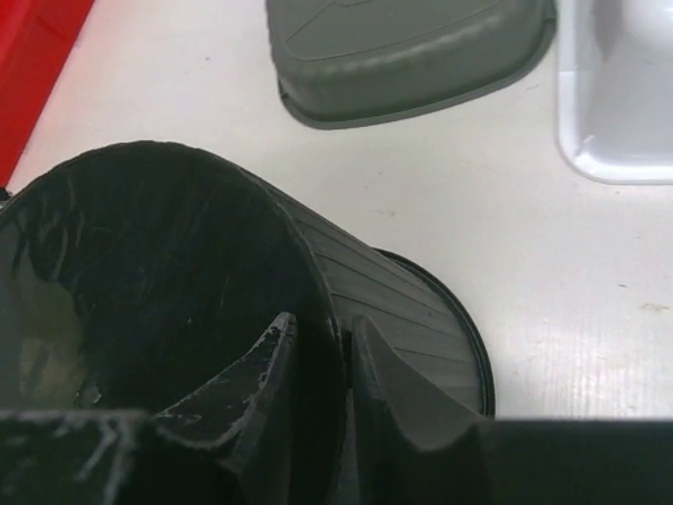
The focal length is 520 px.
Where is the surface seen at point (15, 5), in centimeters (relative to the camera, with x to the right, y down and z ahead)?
(-42.9, -32.9, 68.0)

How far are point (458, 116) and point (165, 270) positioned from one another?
0.330 metres

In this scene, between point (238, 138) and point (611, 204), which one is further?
point (238, 138)

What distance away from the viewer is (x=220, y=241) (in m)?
0.175

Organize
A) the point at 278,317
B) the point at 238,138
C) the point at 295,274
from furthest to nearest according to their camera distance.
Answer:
the point at 238,138, the point at 295,274, the point at 278,317

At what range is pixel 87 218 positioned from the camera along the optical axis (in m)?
0.189

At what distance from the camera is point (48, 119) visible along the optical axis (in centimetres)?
61.1

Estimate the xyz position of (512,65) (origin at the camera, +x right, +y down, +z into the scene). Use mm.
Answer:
(142, -152, 421)

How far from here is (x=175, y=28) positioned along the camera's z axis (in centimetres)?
57.6

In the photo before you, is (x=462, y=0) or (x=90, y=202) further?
(x=462, y=0)

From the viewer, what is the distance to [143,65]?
57.9 centimetres

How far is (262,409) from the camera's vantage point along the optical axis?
0.081m

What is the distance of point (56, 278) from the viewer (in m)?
0.192

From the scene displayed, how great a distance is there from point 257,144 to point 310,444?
40.2cm

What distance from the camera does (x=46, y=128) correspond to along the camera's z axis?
60.8 centimetres

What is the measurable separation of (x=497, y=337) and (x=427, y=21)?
24.8 cm

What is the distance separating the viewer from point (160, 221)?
183 millimetres

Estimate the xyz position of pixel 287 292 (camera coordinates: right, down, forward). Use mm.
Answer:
(-15, 13, 162)

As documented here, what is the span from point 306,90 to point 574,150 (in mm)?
224

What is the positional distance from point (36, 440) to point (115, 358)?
0.553 feet

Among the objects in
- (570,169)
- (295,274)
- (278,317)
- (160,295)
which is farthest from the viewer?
(570,169)

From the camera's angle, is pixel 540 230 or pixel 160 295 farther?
pixel 540 230

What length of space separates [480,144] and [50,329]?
34.9 centimetres
